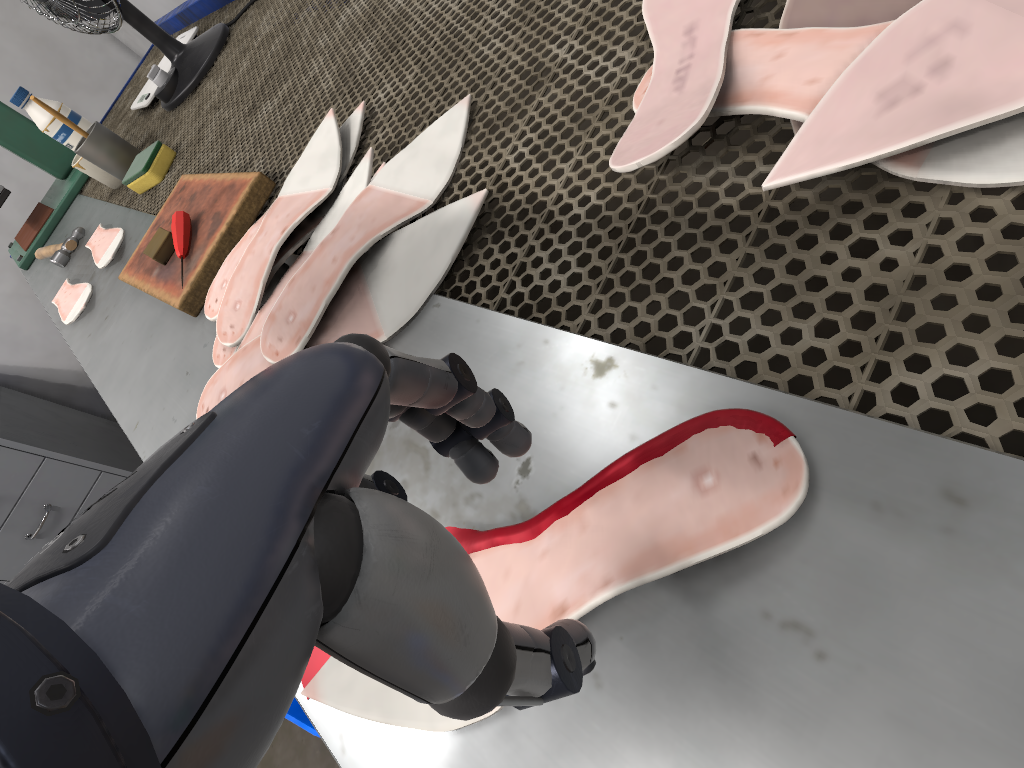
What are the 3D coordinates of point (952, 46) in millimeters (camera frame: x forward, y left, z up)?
(208, -166, 127)

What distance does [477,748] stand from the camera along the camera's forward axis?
22.4 centimetres

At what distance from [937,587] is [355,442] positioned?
0.568 ft

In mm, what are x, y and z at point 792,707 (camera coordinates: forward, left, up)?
(172, -87, -101)

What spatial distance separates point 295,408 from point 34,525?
234.5cm

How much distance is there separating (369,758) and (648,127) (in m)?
0.323

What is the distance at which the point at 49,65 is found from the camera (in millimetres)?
1989

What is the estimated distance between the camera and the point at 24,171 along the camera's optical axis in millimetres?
2020

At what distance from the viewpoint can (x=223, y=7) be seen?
1.254 metres

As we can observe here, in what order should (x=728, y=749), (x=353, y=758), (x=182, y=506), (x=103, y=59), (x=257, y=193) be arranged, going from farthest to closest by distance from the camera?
(x=103, y=59) > (x=257, y=193) > (x=353, y=758) > (x=728, y=749) > (x=182, y=506)

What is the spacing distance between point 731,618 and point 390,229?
32.3 cm

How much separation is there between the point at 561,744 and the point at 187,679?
182mm

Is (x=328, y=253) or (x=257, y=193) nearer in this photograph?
(x=328, y=253)

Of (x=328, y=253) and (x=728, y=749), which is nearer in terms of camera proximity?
(x=728, y=749)

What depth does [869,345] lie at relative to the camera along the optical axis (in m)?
0.204

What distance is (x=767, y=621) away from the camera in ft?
0.606

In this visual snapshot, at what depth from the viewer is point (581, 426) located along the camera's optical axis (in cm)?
25.7

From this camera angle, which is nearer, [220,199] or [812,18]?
[812,18]

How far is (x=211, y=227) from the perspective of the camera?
605 millimetres

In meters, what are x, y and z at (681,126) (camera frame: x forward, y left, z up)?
(0.244, -0.075, 0.114)

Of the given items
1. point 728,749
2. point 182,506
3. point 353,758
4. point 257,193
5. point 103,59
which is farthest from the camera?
point 103,59

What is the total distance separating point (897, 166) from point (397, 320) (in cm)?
27.5

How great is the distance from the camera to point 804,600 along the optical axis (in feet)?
0.594
